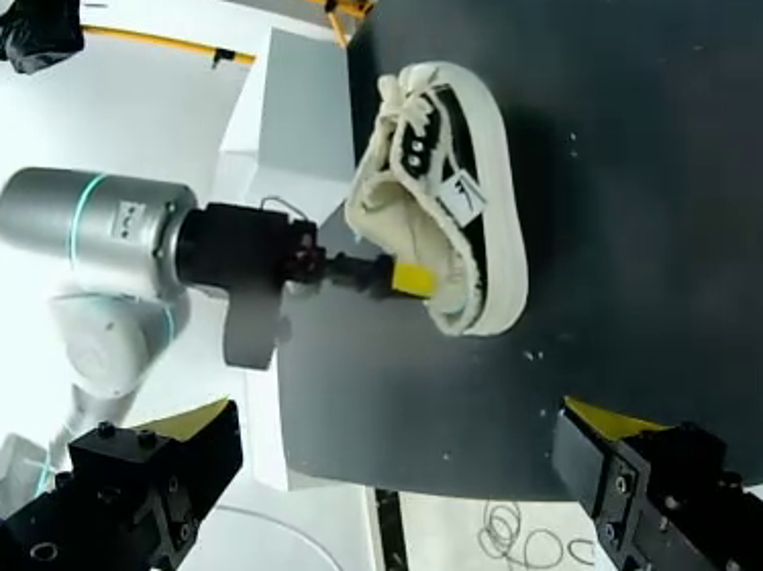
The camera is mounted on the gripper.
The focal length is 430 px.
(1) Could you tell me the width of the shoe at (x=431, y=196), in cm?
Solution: 13.5 cm
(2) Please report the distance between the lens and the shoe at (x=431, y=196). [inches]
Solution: 11.7 in
